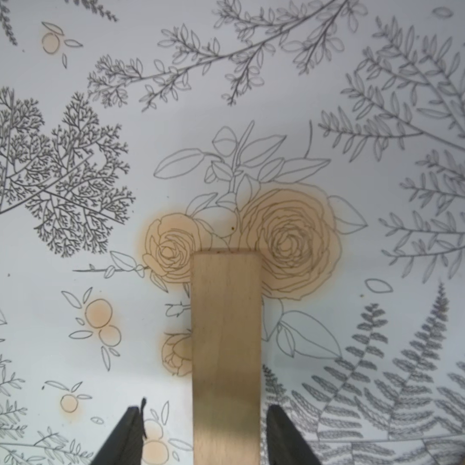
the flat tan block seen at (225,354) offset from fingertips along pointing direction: 0.6 inches.
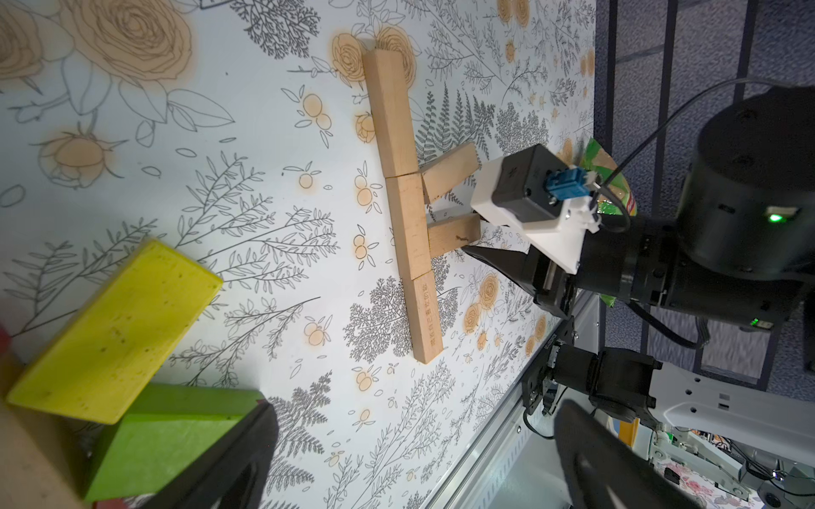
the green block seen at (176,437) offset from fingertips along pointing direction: 0.4 inches.
